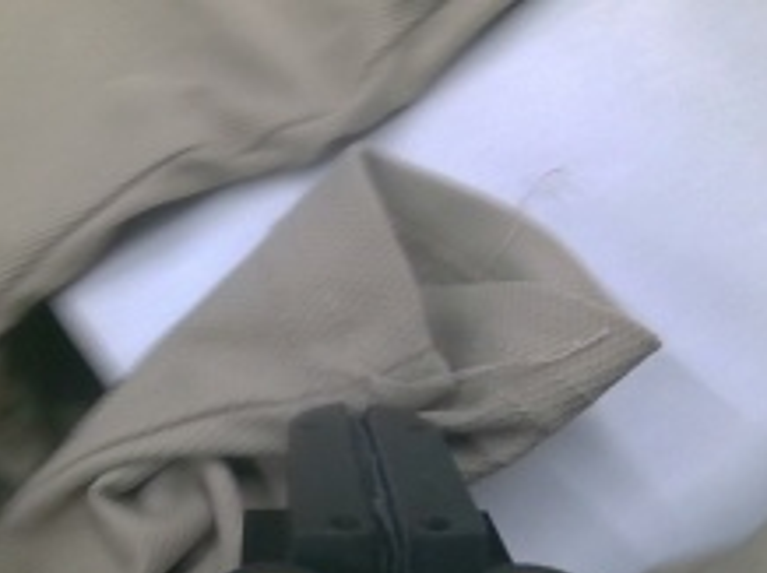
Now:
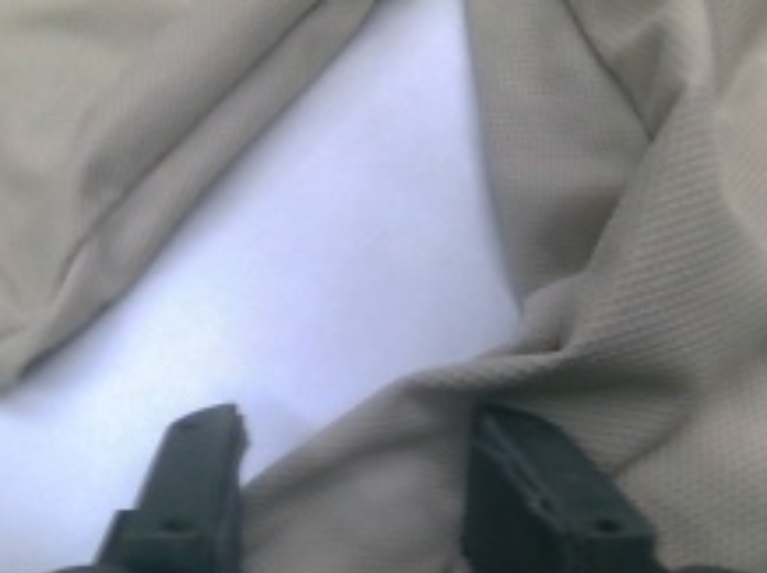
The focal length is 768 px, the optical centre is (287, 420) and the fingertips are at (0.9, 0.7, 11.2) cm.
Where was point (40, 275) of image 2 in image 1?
[348, 74]
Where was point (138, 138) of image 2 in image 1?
out of view
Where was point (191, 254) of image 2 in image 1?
[478, 72]
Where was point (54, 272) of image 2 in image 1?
[359, 72]
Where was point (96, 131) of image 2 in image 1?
out of view
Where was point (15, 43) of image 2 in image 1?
out of view
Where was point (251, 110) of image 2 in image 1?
out of view
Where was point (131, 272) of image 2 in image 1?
[422, 82]
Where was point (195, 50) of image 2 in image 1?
out of view
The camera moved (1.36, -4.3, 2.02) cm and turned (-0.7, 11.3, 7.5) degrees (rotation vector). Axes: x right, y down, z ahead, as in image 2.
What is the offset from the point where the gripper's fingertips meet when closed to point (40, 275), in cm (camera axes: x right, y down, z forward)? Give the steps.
Match in image 1: (348, 74)
Lens distortion: small
Corrected for the turn = (348, 74) rotated by (0.7, -11.3, -7.5) degrees = (149, 64)
Disparity in y = 64 - 275 = -211 px
Pixels from centre = 64 - 420 = -356 px
Depth = (focal length * move down - pixels from centre * move ahead) / disparity = (768 * (-4.3) - (-356) * 2.02) / (-211) = (-3302.4 - (-719.12)) / (-211) = -2583.28 / (-211) = 12.2 cm
Right of the camera = (x - centre x) * depth / focal length = (40 - 287) * 12.2 / 768 = -3.9 cm
Down from the camera = (y - centre y) * depth / focal length = (275 - 420) * 12.2 / 768 = -2.3 cm
Offset = (right, down, depth) - fingertips = (-3.9, -2.3, 12.2) - (0.9, 0.7, 11.2) = (-4.8, -3.0, 1.0) cm
Between the fingers? no
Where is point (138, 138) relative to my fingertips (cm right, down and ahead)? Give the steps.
Match in image 1: out of view, so can't triangulate
Depth: about 12.9 cm
Right of the camera = (x - centre x) * depth / focal length = (138 - 287) * 12.9 / 768 = -2.5 cm
Down from the camera = (y - centre y) * depth / focal length = (138 - 420) * 12.9 / 768 = -4.7 cm
Offset = (right, down, depth) - fingertips = (-2.5, -4.7, 12.9) - (0.9, 0.7, 11.2) = (-3.4, -5.4, 1.7) cm
Between the fingers? no
